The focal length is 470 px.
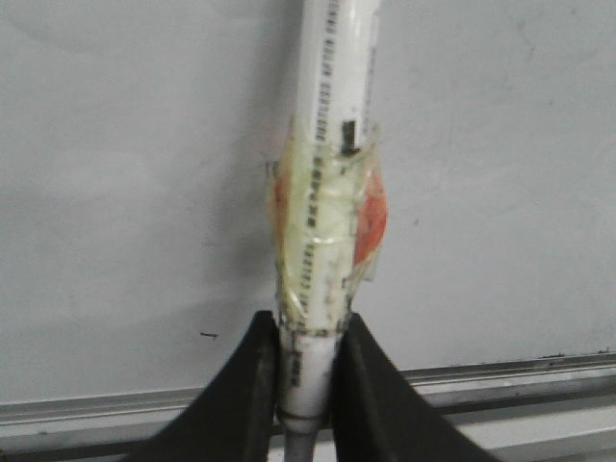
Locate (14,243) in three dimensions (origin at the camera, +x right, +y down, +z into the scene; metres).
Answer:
(-0.078, 0.008, 0.128)

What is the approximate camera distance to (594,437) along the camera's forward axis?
0.247 m

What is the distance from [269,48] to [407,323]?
11.1 cm

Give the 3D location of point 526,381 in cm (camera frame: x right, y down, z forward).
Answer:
(9.4, 7.3, 20.6)

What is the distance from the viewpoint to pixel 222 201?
0.134 metres

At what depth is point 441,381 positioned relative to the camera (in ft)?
0.640

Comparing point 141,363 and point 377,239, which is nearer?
point 377,239

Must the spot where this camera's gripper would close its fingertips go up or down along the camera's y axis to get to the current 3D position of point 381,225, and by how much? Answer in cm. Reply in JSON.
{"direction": "up", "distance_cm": 3.0}

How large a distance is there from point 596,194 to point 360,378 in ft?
0.405

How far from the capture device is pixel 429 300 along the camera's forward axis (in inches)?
6.76

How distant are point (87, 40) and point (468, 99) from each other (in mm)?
98

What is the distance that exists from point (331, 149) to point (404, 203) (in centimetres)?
6.5

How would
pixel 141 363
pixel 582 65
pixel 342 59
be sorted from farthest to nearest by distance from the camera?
1. pixel 141 363
2. pixel 582 65
3. pixel 342 59

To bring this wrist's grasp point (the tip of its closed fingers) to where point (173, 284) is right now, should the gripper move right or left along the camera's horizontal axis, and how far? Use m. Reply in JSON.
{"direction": "left", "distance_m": 0.041}

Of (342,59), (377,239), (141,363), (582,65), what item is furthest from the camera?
(141,363)

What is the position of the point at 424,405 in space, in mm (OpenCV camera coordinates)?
(19, 31, 76)

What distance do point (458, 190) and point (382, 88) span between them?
0.044 meters

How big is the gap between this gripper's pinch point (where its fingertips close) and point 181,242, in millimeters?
49

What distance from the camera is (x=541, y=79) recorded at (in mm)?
135

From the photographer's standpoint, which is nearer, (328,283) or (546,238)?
(328,283)

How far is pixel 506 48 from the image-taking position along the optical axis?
128 mm

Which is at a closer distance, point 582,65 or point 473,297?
point 582,65

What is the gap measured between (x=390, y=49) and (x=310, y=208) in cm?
5.5

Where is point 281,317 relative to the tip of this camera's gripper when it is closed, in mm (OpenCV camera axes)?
(-5, -11, -18)

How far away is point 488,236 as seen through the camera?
0.529ft

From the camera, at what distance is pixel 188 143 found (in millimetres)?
123

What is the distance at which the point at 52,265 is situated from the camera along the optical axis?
0.134 metres
